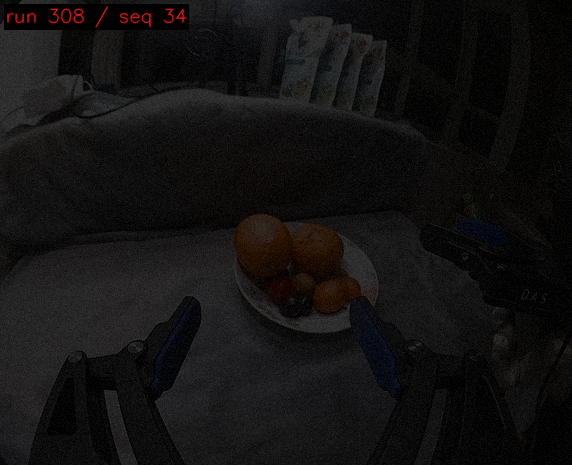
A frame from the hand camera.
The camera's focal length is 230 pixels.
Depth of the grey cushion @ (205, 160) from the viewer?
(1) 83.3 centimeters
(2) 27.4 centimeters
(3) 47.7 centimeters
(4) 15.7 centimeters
2
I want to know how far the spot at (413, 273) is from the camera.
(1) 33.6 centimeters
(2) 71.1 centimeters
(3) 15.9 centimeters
1
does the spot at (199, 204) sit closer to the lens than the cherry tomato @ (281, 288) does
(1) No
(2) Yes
1
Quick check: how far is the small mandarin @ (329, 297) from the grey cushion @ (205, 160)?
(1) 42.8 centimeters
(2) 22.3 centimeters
2
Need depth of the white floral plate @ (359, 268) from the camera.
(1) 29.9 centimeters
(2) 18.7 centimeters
1
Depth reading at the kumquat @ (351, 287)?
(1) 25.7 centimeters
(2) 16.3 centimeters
1
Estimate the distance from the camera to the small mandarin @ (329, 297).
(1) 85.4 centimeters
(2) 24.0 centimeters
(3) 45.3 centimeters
2
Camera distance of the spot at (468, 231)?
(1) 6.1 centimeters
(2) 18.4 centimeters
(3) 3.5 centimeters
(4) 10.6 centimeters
2
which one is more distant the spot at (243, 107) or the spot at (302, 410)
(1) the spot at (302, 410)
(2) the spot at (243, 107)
2
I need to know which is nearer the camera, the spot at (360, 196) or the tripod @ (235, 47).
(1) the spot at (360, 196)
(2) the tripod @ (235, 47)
2
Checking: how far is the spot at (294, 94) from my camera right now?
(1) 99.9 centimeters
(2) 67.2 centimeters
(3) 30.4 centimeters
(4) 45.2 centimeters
4
